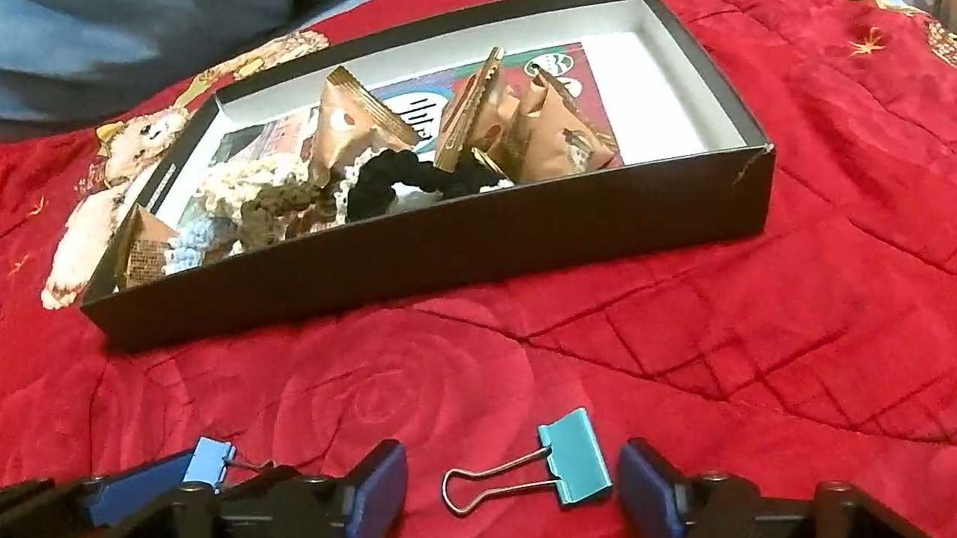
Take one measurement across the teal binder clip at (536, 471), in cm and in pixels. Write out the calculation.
True span ≈ 4.9 cm
Opposite edges: (447, 506), (599, 448)
Apparent span = √((599 − 447)² + (506 − 448)²) = 163 px
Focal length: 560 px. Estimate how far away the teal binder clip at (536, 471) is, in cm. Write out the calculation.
Depth = focal length × true span / apparent span = 560 × 4.9 / 163 = 16.8 cm
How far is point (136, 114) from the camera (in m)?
0.48
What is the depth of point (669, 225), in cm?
20.0
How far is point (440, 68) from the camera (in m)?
0.34
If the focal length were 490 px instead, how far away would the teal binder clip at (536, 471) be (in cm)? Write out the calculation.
Depth = focal length × true span / apparent span = 490 × 4.9 / 163 = 14.7 cm
